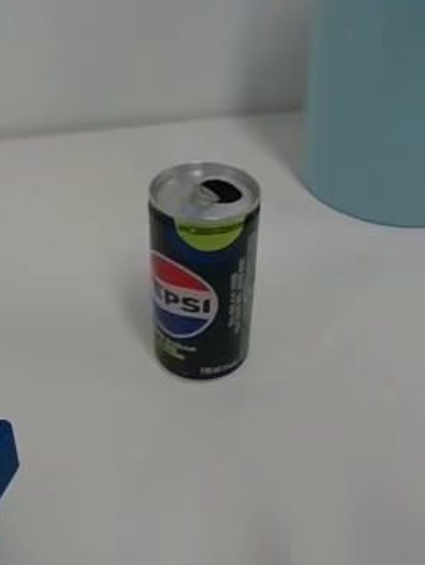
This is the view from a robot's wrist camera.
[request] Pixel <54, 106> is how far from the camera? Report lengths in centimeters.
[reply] 55.8 centimeters
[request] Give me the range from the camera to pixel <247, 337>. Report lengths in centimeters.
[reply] 34.6 centimeters
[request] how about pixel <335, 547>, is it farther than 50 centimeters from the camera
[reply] Nope
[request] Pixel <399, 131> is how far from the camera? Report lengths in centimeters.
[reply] 41.8 centimeters
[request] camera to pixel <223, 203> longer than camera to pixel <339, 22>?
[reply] Nope
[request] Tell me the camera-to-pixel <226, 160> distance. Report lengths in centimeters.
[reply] 53.9 centimeters
